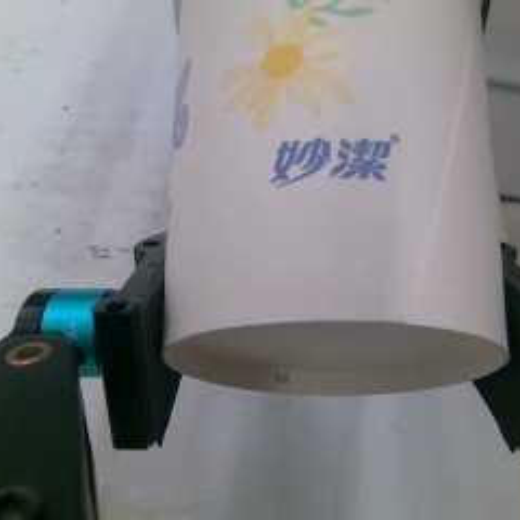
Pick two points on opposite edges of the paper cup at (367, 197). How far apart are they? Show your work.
Actual span: about 5.7 cm
Endpoints: (170, 197), (497, 197)
Apparent span = 497 - 170 = 327 px
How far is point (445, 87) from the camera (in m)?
0.07
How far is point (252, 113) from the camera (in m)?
0.07
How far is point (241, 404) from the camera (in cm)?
16.4
